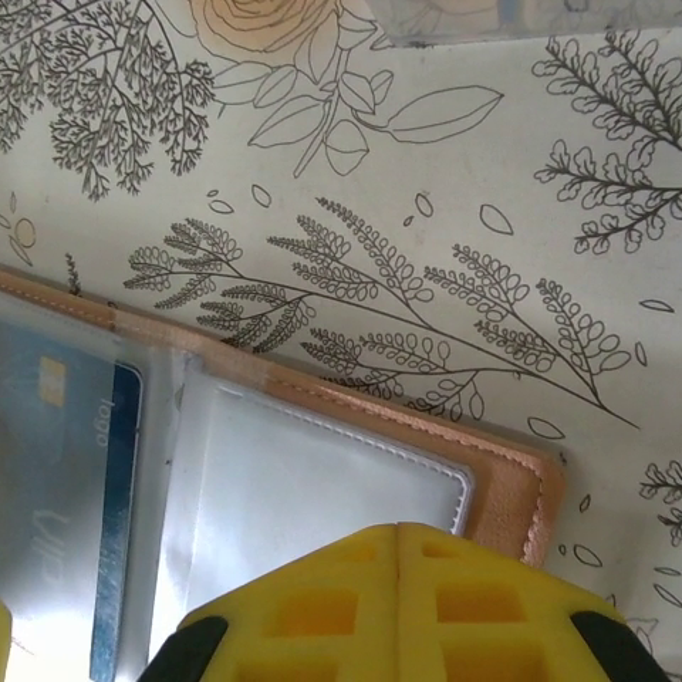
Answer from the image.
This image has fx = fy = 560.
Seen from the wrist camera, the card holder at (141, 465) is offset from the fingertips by 2.2 inches to the left.
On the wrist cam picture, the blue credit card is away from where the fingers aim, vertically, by 0.1 inches up.
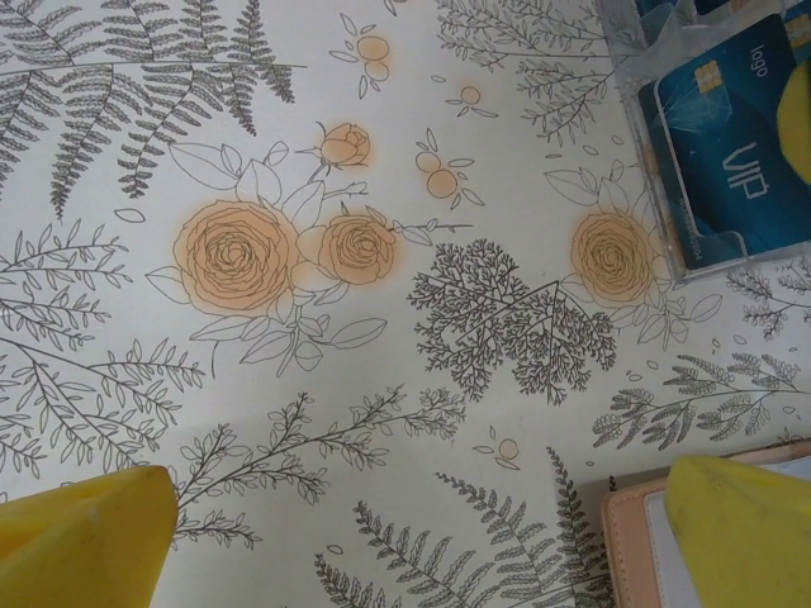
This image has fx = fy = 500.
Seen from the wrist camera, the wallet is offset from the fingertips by 3.1 inches to the right.
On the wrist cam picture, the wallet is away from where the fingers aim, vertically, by 3.3 inches down.
